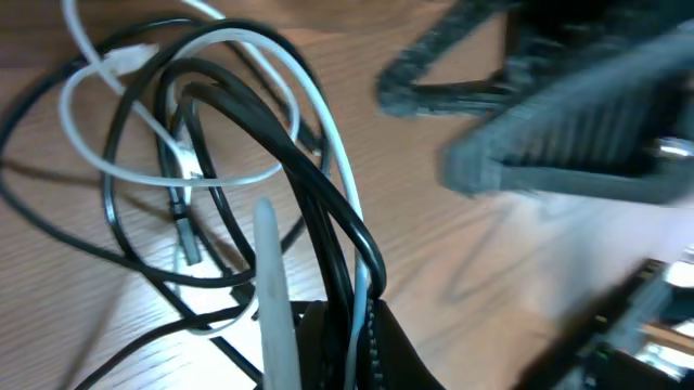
Can you tell how far the point at (29, 178) is from the camera in inches? Answer: 6.3
Not the pixel distance, the real one: how far is the point at (76, 196) from the point at (638, 339) in inches? Answer: 24.0
Tell me the distance from the viewpoint to the point at (76, 196). Use inches. Answer: 6.6
Estimate how far the point at (398, 74) lies from the point at (140, 131) in the physical scene. Use inches. Answer: 5.2
Say the depth of the point at (398, 74). Use inches. Answer: 5.5
Judge whether the point at (139, 89) lies more than 20 in away from the camera. Yes or no? Answer: No.
From the camera's point of view, is the point at (638, 339) or the point at (140, 131) farther away? Answer: point at (638, 339)
